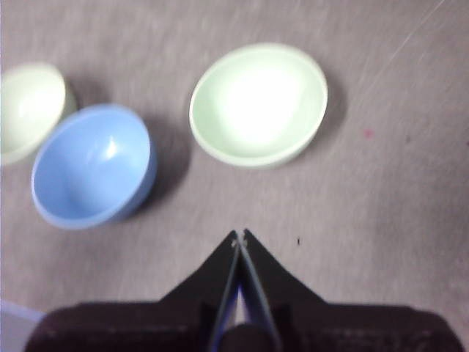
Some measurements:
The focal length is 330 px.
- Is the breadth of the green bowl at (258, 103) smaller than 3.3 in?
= no
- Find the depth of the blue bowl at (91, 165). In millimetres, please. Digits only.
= 404
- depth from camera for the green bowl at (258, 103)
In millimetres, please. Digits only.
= 380
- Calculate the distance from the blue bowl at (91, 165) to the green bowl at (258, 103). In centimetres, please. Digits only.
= 21
